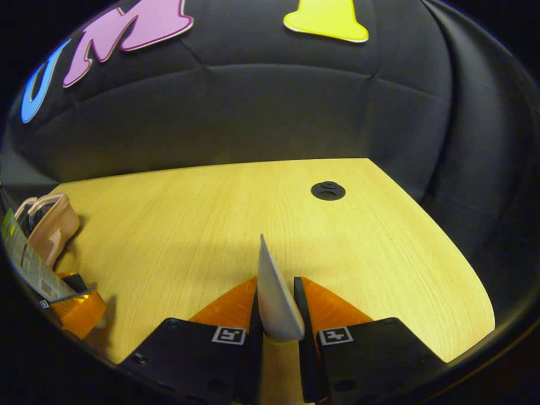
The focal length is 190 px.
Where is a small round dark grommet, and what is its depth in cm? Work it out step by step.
Pixel: (328, 191)
Endpoints: (310, 190), (345, 190)
Size in the image = 345 - 310 = 35 px
Physical size ≈ 5.6 cm
Distance from the camera = focal length · physical size / size in the image = 190 · 5.6 / 35 = 30.4 cm
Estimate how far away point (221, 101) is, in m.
0.296
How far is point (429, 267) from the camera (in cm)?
14.7
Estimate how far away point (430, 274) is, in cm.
13.9
